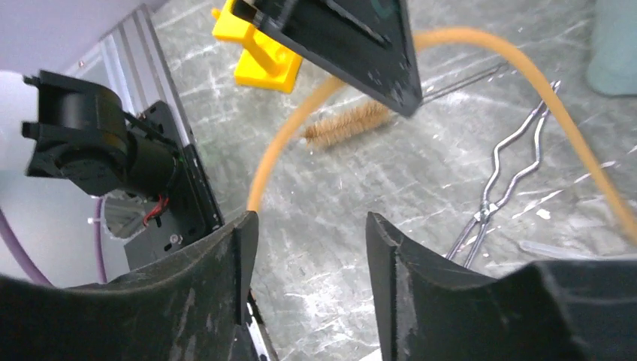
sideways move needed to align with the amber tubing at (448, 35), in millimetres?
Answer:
right: 125
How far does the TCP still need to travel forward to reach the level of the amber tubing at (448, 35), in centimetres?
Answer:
22.8
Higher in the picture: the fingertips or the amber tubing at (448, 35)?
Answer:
the amber tubing at (448, 35)
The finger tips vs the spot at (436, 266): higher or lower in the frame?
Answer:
higher
